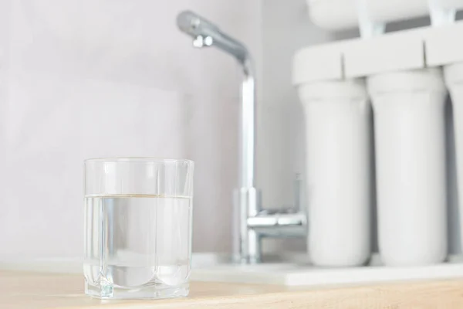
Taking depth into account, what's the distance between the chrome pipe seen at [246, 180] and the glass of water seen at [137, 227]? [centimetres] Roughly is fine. About 76 centimeters, straight-line.
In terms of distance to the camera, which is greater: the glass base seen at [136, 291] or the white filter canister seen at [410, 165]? The white filter canister is more distant.
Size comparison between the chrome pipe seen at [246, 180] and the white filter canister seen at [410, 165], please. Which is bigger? That's the chrome pipe.
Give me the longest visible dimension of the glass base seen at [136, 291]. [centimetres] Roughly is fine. 7 centimeters or so.
